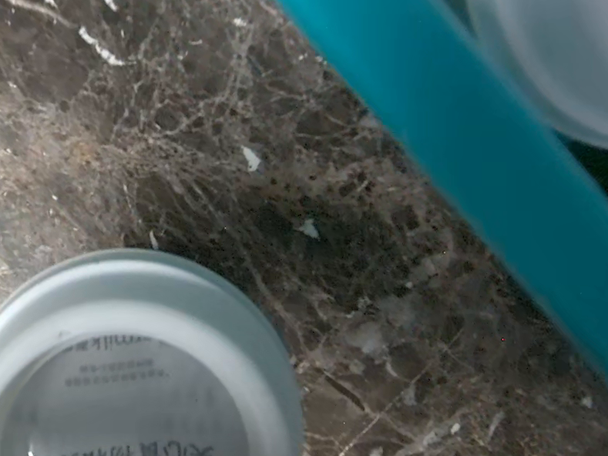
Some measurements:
Prompt: what is distance between the spot at (421, 364) and the spot at (274, 62)
Report lengths in centimeters. Round it. Return JSON.
Response: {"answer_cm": 11}

Prompt: the depth at the spot at (495, 430), in centimeters? Round it. Return JSON.
Response: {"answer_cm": 21}

Prompt: How much distance separates the camera from the spot at (421, 364), in centimeters? Round it. Return JSON.
Response: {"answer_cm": 20}

Prompt: Compared with the spot at (55, 293), is the spot at (274, 62) farther from the camera? Return JSON.
Response: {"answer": true}

Prompt: Can you tell if the spot at (522, 189) is closer to the camera than the spot at (164, 360)? Return JSON.
Response: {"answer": true}

Prompt: the camera and the spot at (250, 235) less than 7 centimeters apart? Return JSON.
Response: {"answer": false}

